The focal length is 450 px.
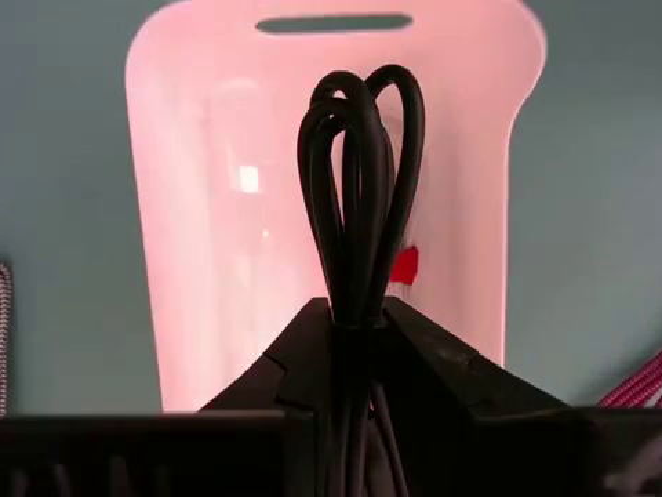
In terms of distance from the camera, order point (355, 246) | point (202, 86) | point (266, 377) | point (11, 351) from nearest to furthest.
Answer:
point (266, 377), point (355, 246), point (202, 86), point (11, 351)

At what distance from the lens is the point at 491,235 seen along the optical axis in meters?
0.191

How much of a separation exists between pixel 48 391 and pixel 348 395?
8.47 inches

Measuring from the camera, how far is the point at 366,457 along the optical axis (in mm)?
93

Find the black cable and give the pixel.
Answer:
(357, 180)

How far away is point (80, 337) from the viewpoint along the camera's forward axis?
23.0cm

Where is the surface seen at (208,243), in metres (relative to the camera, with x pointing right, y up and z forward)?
(-0.061, 0.002, 0.225)

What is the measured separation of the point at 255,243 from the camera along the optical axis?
0.748 ft

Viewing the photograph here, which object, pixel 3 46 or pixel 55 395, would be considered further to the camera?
pixel 55 395

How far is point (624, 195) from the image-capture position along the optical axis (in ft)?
0.792

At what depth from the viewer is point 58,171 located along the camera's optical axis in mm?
217

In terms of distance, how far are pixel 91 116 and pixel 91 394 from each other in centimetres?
14.3

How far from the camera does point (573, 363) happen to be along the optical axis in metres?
0.254

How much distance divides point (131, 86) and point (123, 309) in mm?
129

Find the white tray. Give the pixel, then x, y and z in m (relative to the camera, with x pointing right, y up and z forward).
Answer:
[214,207], at (-0.058, 0.020, 0.223)

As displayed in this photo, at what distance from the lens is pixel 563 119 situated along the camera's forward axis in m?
0.233

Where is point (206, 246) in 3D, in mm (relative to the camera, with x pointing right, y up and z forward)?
(-63, 1, 225)

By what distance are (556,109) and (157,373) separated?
248mm

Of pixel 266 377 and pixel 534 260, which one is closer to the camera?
pixel 266 377
